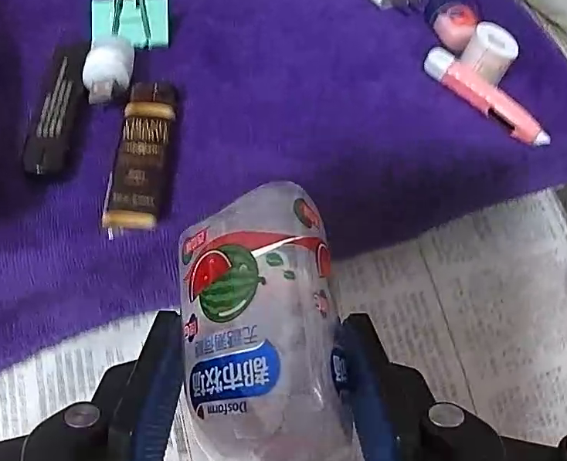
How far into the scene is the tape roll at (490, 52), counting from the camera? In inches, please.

around 9.3 in

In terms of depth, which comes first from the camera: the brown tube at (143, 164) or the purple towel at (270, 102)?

the brown tube

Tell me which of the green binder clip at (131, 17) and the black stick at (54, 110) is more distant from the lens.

the green binder clip

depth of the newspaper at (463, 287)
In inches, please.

around 7.9 in

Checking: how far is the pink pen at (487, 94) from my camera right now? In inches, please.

around 9.5 in

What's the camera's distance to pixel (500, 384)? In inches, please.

around 7.1 in

